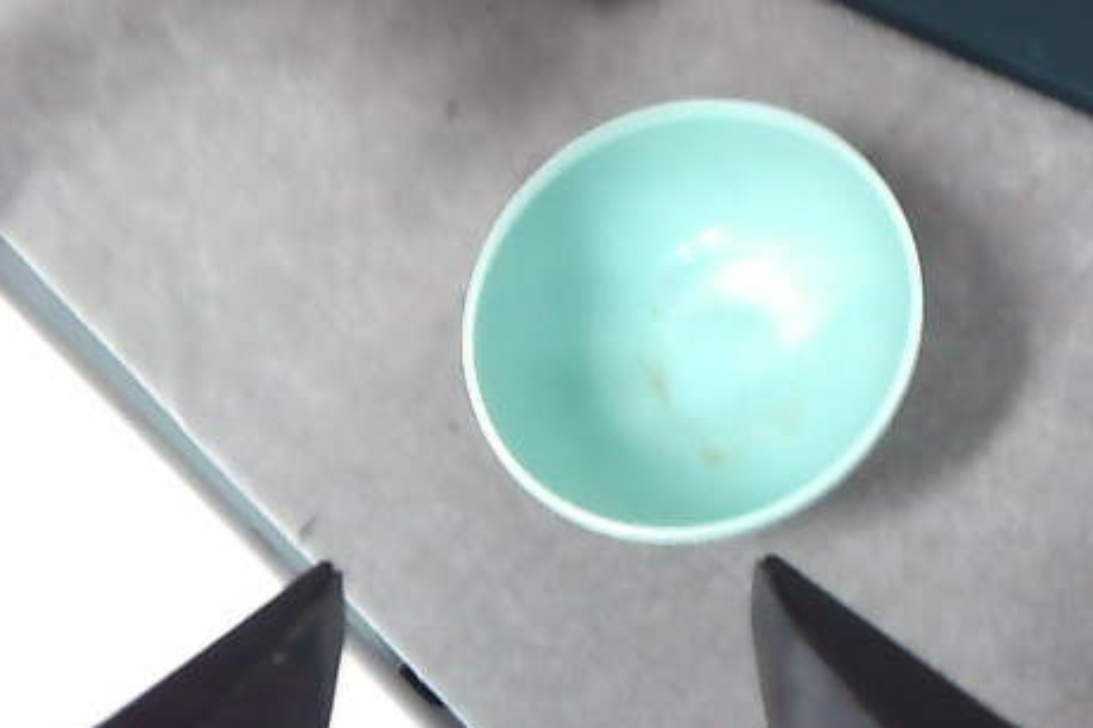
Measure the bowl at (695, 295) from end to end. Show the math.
Real size ≈ 12.4 cm
Endpoints: (463, 321), (921, 321)
Apparent size = 921 - 463 = 458 px
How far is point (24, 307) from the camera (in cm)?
44.6
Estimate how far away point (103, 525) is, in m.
0.39
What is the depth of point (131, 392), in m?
0.41
